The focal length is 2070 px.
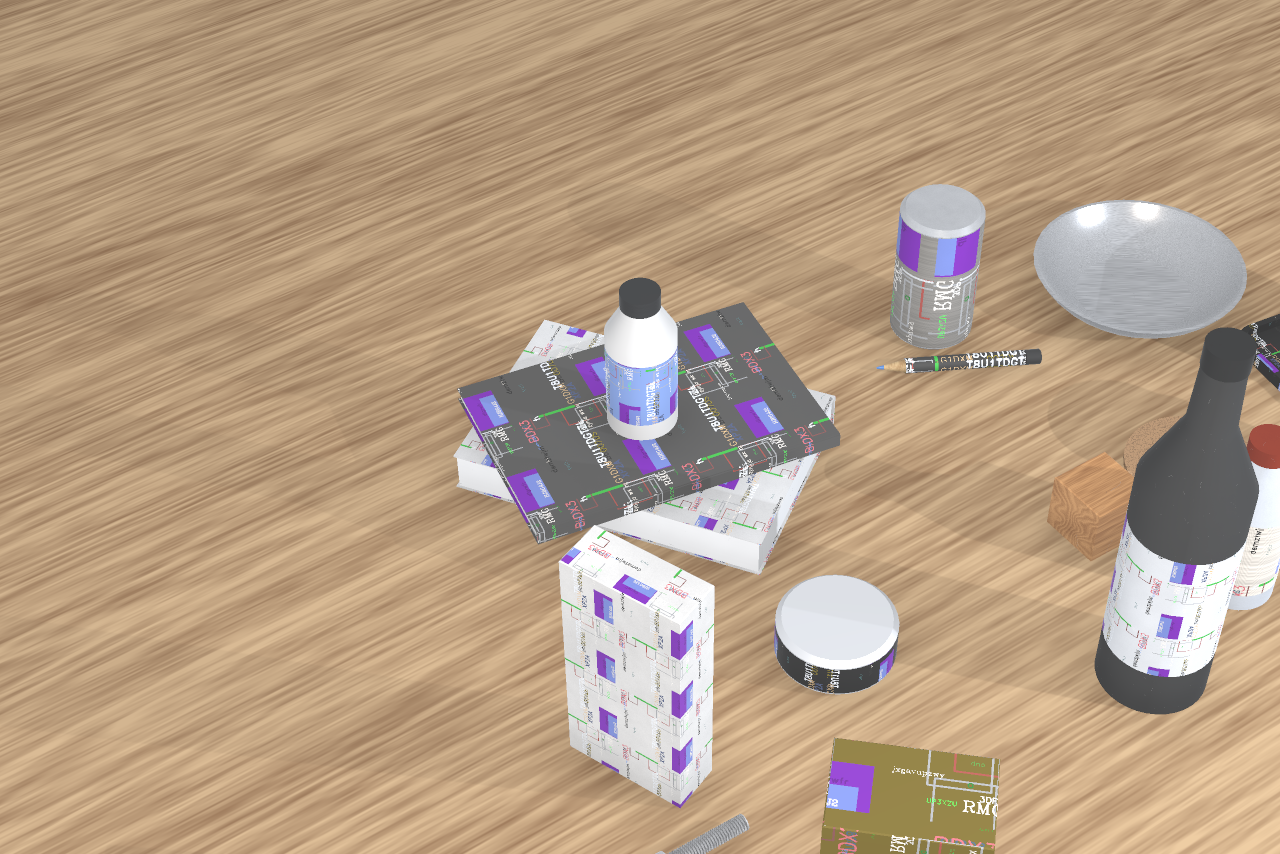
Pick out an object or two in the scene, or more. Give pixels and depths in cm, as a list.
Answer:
- marker (965, 361): 163.6 cm
- bottle (641, 363): 147.5 cm

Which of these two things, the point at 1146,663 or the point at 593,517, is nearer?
the point at 1146,663

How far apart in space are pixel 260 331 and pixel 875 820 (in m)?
0.770

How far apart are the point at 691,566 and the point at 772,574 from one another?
5.9 centimetres

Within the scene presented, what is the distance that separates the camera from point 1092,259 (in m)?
1.731

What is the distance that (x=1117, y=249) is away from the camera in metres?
1.738

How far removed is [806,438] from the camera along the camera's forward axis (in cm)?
152.8

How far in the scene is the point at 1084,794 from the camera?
1.349 meters

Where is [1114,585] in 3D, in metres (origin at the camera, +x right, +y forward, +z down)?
(0.312, 1.359, 0.104)

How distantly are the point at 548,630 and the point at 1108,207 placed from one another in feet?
2.071

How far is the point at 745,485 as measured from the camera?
1510mm

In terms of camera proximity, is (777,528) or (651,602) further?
(777,528)

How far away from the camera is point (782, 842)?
1.326 metres

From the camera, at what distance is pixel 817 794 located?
1.352m

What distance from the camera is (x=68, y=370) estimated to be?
1660mm

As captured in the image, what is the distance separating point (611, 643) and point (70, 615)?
43.6cm

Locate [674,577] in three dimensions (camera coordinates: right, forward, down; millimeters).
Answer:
(21, 1243, 91)

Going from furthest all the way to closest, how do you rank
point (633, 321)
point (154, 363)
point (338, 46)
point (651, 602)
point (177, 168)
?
point (338, 46) → point (177, 168) → point (154, 363) → point (633, 321) → point (651, 602)
